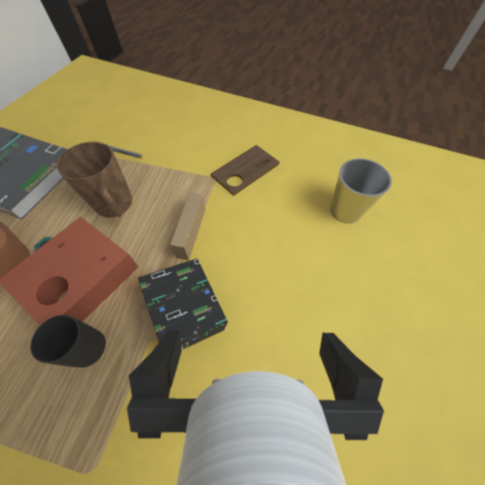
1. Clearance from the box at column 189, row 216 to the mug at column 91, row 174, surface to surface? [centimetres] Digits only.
9.1
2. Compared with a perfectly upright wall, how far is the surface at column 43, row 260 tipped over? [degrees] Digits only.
90
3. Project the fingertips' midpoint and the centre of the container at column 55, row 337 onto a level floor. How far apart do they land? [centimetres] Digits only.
20.6
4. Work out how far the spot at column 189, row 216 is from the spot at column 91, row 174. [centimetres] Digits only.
18.8
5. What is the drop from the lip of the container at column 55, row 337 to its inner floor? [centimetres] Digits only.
6.5
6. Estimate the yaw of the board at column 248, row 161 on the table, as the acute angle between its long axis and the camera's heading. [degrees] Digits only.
47
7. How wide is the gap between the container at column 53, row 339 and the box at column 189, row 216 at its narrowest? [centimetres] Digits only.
13.7
